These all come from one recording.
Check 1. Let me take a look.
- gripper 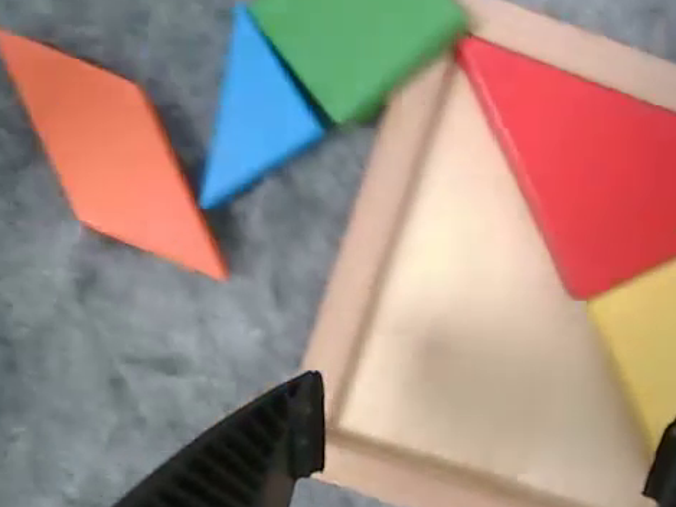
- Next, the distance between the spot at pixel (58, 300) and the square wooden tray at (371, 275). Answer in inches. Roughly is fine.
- about 3 inches
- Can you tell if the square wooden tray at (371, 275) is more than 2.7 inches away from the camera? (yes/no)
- yes
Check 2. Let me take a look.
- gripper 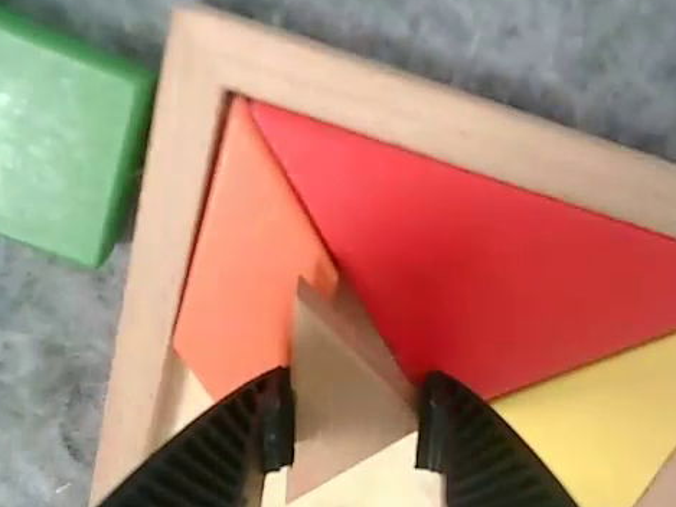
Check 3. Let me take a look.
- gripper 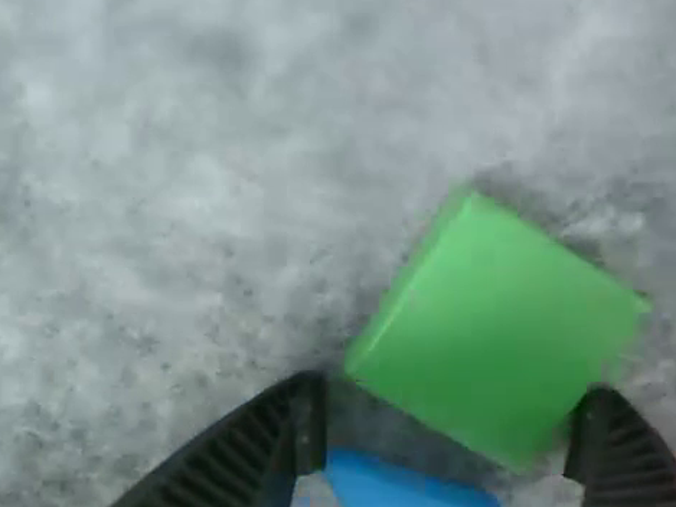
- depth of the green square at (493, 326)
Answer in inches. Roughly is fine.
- about 4 inches
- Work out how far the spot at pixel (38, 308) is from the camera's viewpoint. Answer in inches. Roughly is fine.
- about 5 inches
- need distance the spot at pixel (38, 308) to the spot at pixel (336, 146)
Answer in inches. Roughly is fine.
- about 2 inches
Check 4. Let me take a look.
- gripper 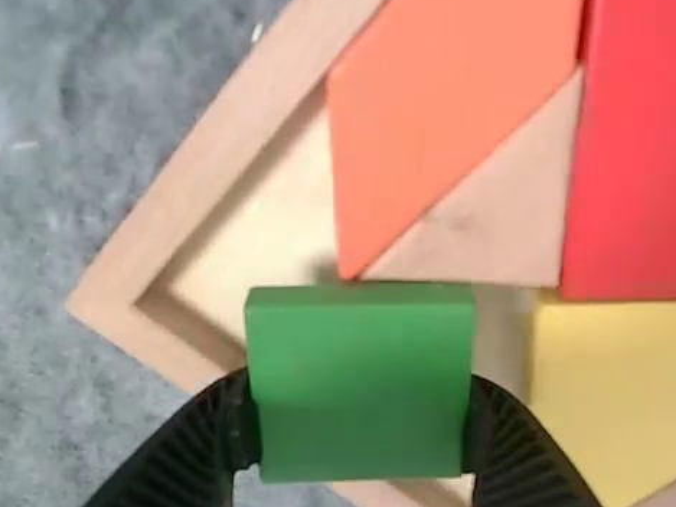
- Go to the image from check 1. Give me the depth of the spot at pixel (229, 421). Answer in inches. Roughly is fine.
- about 4 inches
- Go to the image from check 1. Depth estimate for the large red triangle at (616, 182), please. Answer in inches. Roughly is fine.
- about 6 inches
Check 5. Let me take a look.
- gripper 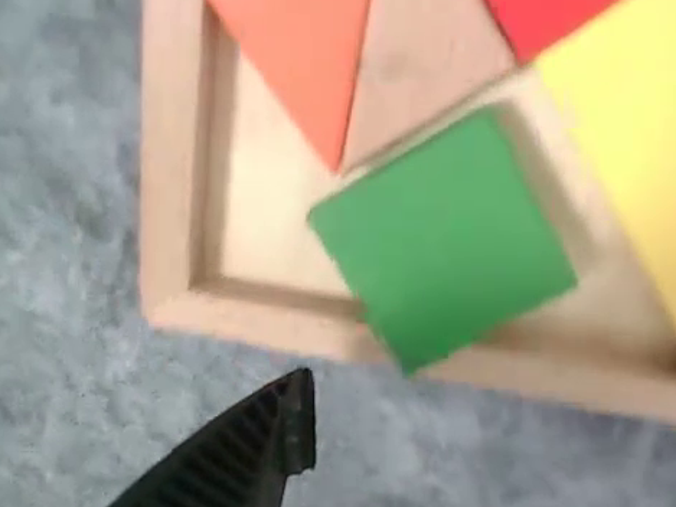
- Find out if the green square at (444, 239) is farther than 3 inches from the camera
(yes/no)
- yes
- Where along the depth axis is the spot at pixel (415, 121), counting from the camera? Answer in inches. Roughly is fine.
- about 5 inches
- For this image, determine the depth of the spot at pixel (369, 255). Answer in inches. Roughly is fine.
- about 5 inches
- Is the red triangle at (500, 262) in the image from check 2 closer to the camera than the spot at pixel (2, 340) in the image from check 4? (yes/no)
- yes
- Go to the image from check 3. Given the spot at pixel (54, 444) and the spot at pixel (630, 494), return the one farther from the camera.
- the spot at pixel (54, 444)
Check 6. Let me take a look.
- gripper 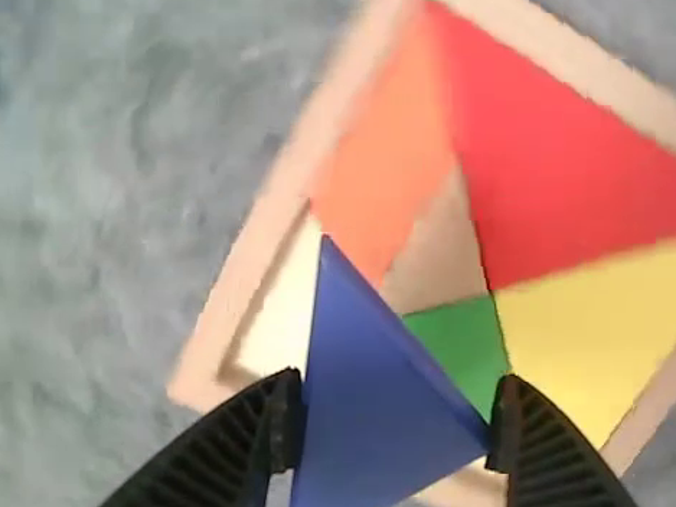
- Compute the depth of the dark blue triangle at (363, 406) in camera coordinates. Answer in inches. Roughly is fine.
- about 4 inches
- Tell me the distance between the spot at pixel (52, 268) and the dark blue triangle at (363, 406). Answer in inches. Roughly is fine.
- about 4 inches
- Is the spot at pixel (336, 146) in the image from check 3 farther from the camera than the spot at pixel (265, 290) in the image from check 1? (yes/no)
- no
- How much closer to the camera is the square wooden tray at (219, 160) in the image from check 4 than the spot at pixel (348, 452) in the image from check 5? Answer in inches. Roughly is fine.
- 2 inches
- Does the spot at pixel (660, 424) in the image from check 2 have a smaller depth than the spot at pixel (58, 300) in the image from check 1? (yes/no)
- yes
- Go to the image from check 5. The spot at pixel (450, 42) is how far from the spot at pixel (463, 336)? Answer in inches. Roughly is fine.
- about 2 inches
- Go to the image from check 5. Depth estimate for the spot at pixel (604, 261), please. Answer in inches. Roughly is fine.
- about 5 inches
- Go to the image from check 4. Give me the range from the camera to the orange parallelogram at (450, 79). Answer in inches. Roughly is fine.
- about 4 inches
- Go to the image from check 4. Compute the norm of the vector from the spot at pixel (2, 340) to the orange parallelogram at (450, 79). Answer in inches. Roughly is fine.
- about 4 inches
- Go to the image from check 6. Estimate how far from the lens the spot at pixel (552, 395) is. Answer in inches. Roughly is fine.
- about 7 inches
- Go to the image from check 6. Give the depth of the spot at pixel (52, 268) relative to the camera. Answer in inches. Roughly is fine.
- about 7 inches
